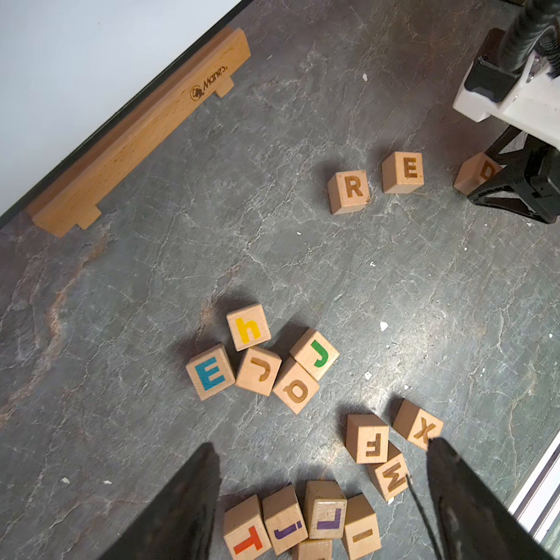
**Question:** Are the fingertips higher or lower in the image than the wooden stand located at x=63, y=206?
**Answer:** The fingertips are lower in the image.

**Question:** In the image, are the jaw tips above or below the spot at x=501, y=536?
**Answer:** The jaw tips appear above the spot at x=501, y=536 in the image.

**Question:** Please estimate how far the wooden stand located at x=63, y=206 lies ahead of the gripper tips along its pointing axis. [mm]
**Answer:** About 138 mm along the axis.

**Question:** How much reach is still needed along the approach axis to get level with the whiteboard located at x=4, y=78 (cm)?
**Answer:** Estimated 12.9 cm.

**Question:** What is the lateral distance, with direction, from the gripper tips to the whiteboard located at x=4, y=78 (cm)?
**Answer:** It comes to 16.7 cm left.

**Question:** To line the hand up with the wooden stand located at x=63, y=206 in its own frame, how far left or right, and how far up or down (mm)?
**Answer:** The gripper should go 167 mm left and 35 mm up.

